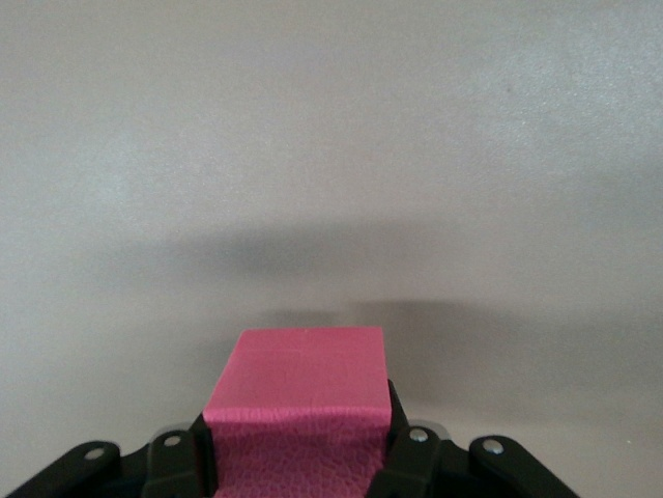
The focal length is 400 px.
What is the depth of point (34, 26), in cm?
24.4
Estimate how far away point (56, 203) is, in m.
0.27
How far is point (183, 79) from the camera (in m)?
0.23
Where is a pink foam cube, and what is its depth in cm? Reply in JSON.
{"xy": [297, 410], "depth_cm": 11.9}
